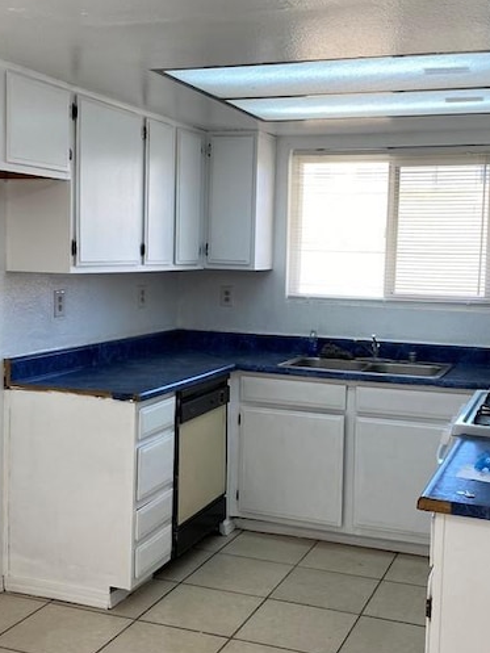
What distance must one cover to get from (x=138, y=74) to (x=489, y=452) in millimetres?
1896

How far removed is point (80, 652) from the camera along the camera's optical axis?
3104 millimetres

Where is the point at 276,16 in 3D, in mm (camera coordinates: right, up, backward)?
(91, 890, -2405)

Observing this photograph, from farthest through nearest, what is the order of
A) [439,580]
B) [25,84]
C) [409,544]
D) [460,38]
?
1. [409,544]
2. [25,84]
3. [460,38]
4. [439,580]

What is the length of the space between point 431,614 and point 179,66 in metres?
2.04

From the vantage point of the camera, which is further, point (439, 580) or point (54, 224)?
point (54, 224)

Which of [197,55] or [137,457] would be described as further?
[137,457]

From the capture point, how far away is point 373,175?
4.72 metres

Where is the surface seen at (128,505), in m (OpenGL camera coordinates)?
(-0.48, -0.73, -3.46)

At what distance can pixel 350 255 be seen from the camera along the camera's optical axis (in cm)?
482

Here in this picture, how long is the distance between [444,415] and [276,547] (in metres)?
1.07

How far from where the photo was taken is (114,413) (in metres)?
3.48

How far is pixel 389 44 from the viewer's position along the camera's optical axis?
2671mm

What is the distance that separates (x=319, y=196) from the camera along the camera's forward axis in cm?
487

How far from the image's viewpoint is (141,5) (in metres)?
2.33

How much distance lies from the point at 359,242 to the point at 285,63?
6.36ft

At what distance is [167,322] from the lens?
16.7 feet

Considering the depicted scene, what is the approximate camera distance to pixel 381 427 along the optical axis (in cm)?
415

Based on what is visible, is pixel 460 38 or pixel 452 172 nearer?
pixel 460 38

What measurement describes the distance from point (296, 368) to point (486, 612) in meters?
2.34

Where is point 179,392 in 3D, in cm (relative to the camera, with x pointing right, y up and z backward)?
(-30, -30, -384)

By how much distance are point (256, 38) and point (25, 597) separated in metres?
2.46

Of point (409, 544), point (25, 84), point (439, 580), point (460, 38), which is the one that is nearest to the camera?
point (439, 580)
